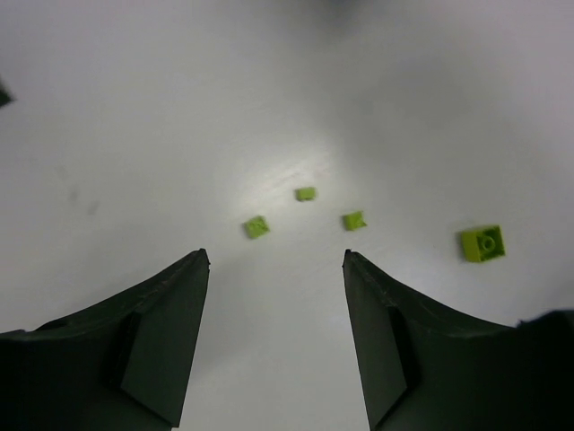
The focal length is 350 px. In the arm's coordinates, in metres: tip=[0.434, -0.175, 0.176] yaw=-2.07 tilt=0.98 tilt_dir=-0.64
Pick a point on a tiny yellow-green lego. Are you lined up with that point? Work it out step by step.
Tiny yellow-green lego: pixel (308, 193)
Where the gripper would land if lowered vertically: (244, 254)
Gap right in the image ≈ 0.058 m
Gap up in the image ≈ 0.054 m
Image right, in the arm's axes = (cos(yaw), sin(yaw)) = (cos(-2.07), sin(-2.07)) = (-0.479, -0.878)
Image up, in the arm's axes = (-sin(yaw), cos(yaw)) = (0.878, -0.479)
Move = gap right * image right + gap up * image up = 0.058 * (-0.479, -0.878) + 0.054 * (0.878, -0.479) = (0.020, -0.077) m
New position = tip + move = (0.434, -0.175) + (0.020, -0.077) = (0.454, -0.252) m
Distance to move = sqrt(0.020^2 + (-0.077)^2) = 0.080 m
Lined up (within 0.02 m)? 0.080 >= 0.02, so no
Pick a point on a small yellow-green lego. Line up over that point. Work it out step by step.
Small yellow-green lego: pixel (256, 226)
Where the gripper would land if lowered vertically: (244, 254)
Gap right in the image ≈ 0.011 m
Gap up in the image ≈ 0.024 m
Image right, in the arm's axes = (cos(yaw), sin(yaw)) = (cos(-2.07), sin(-2.07)) = (-0.479, -0.878)
Image up, in the arm's axes = (-sin(yaw), cos(yaw)) = (0.878, -0.479)
Move = gap right * image right + gap up * image up = 0.011 * (-0.479, -0.878) + 0.024 * (0.878, -0.479) = (0.016, -0.021) m
New position = tip + move = (0.434, -0.175) + (0.016, -0.021) = (0.450, -0.196) m
Distance to move = sqrt(0.016^2 + (-0.021)^2) = 0.026 m
Lined up already (within 0.02 m)? 0.026 >= 0.02, so no
